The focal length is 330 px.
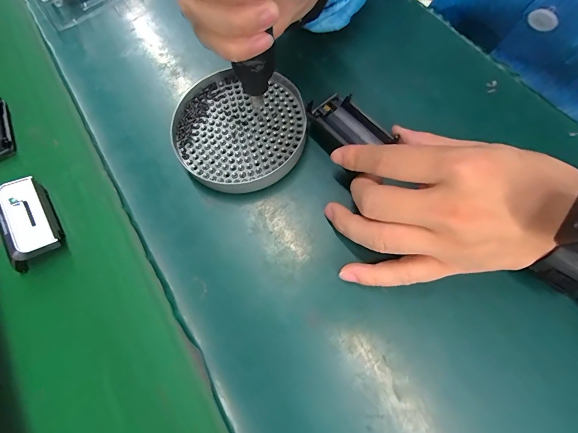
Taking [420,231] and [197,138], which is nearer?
[420,231]

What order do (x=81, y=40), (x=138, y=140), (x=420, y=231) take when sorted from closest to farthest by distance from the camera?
(x=420, y=231) < (x=138, y=140) < (x=81, y=40)

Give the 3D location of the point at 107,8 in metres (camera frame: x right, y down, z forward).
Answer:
(-0.207, -0.238, 0.357)

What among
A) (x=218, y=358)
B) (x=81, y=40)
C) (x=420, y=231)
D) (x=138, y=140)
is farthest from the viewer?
(x=81, y=40)

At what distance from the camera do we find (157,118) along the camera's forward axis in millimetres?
303

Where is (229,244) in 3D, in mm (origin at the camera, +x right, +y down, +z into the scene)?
(-48, 22, 264)

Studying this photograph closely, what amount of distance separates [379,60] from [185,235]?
0.240 meters

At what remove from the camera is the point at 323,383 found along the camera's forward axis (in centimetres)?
22.8

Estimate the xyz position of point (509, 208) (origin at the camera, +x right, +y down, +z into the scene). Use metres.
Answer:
(0.122, -0.005, 0.192)

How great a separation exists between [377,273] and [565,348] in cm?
11.9

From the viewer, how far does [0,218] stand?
26.6 cm

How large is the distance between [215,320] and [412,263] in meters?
0.143

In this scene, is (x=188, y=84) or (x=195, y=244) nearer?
(x=195, y=244)

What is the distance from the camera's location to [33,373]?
24.9 centimetres

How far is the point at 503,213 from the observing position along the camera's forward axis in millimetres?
194

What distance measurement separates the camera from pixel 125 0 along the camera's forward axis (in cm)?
36.0

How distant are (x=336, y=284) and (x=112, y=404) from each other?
0.192 metres

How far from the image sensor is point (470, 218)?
19.6cm

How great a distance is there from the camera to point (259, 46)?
201mm

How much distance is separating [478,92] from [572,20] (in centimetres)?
7.1

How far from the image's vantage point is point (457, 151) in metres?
0.193

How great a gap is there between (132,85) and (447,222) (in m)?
0.307

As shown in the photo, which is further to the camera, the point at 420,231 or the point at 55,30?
the point at 55,30
